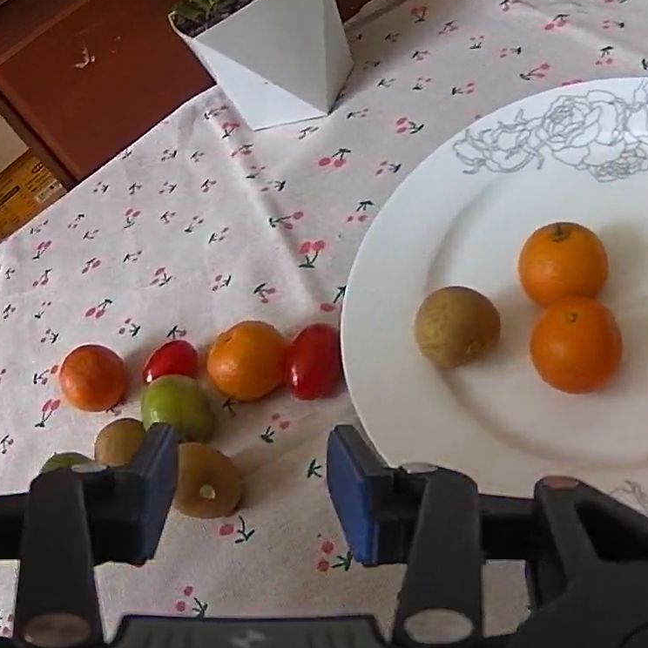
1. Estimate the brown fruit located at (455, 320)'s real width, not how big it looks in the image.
2.9 centimetres
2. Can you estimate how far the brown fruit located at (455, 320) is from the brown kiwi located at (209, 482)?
10.0 centimetres
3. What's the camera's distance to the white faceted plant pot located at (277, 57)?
35.0 centimetres
